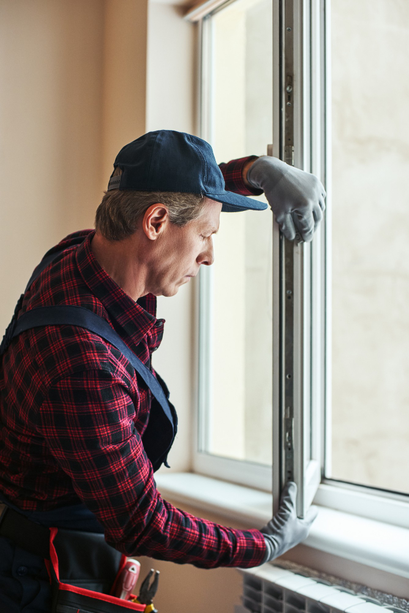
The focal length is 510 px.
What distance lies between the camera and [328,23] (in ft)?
4.08

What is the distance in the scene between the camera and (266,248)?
154 cm

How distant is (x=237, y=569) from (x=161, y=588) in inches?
13.7

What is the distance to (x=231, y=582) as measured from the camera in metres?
1.14

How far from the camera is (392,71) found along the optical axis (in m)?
1.27

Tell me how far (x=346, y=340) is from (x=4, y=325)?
37.8 inches

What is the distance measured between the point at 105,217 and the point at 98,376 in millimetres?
295

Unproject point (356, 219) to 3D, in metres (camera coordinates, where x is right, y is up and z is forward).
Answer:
(0.41, 0.24, 1.39)

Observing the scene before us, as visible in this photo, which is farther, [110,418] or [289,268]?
[289,268]

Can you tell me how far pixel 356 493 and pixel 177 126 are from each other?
1.14 m

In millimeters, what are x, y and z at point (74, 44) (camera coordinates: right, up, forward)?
(-403, 811, 1577)

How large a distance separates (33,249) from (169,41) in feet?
2.48

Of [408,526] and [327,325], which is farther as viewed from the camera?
[327,325]

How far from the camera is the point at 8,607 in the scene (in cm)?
90

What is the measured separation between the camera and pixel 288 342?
3.32 ft

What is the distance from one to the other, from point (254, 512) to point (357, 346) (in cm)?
52

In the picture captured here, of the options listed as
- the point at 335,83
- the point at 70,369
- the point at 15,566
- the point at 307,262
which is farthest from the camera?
the point at 335,83

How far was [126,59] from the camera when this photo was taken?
1.57 meters

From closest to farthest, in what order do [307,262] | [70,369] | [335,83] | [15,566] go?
[70,369], [15,566], [307,262], [335,83]

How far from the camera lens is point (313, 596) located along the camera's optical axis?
93 centimetres

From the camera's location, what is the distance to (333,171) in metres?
1.42

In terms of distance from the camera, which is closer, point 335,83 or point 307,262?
point 307,262

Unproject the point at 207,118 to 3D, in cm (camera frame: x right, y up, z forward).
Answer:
(1, 60, 161)
